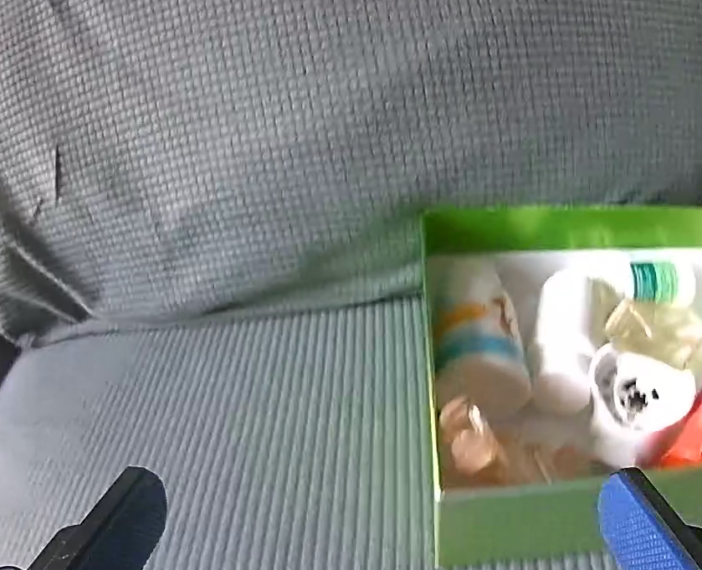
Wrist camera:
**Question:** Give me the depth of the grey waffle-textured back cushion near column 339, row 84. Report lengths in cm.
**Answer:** approx. 29.0 cm

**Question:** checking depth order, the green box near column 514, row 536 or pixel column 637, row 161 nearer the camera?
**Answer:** the green box near column 514, row 536

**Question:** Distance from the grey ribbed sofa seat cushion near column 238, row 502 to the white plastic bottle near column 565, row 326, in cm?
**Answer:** approx. 20.4 cm

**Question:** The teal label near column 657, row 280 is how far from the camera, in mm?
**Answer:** approx. 302 mm

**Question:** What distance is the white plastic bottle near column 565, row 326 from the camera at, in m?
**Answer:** approx. 0.268 m

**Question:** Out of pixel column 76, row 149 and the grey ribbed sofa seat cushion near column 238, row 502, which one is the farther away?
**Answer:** pixel column 76, row 149

